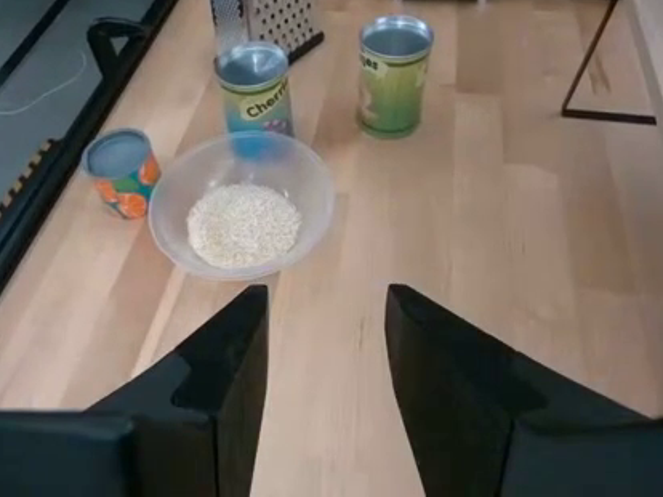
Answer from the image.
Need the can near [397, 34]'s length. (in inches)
Maybe 4.6 in.
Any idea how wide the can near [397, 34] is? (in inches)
My estimate is 2.3 in.
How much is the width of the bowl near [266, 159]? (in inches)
I'd put it at 6.3 in.
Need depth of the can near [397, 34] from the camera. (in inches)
Roughly 19.1 in from the viewpoint.
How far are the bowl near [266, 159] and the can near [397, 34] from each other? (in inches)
~6.7 in
